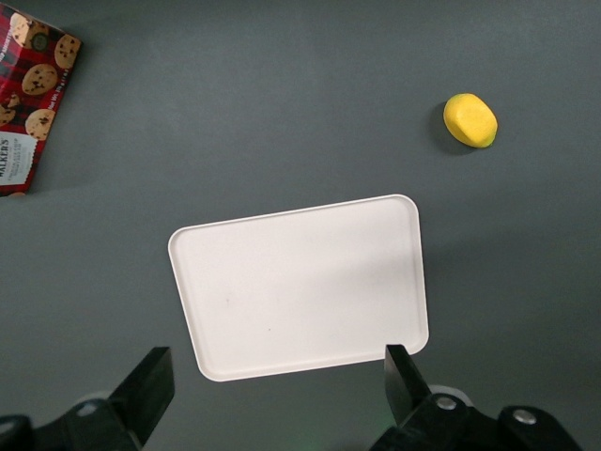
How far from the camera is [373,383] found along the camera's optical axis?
0.610 metres

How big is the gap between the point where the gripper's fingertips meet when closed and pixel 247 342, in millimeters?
462

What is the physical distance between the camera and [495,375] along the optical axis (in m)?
0.599

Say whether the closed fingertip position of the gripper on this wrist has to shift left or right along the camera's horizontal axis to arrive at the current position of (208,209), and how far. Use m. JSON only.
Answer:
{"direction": "left", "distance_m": 0.131}

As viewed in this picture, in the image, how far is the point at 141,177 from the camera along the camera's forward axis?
535mm

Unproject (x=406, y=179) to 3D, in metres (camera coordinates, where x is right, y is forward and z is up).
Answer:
(0.150, 0.530, 0.073)

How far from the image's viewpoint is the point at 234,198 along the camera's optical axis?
0.543 m

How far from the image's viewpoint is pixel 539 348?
23.03 inches

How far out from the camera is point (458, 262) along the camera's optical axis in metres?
0.556

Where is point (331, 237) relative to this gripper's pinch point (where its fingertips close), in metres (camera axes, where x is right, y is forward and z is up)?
(0.056, 0.387, 0.042)

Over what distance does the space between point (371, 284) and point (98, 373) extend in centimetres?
48.5

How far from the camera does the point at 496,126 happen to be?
475mm

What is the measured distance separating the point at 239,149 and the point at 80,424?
1.510 ft

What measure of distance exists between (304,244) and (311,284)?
6.5 cm

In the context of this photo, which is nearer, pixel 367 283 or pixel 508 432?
pixel 508 432

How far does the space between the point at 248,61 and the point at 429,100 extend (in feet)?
0.837

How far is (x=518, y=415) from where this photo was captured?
95 mm

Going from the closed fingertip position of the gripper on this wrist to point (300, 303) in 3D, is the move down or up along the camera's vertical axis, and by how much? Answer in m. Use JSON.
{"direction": "down", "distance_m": 0.064}

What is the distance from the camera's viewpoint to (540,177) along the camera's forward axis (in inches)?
20.47

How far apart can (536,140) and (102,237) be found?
2.141ft

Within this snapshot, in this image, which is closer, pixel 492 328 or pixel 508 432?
pixel 508 432

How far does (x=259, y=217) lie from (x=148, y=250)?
18.2cm

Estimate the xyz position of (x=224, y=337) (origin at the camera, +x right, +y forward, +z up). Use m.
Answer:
(-0.129, 0.599, -0.177)

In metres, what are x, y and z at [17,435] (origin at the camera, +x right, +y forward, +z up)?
(-0.074, 0.095, -0.053)
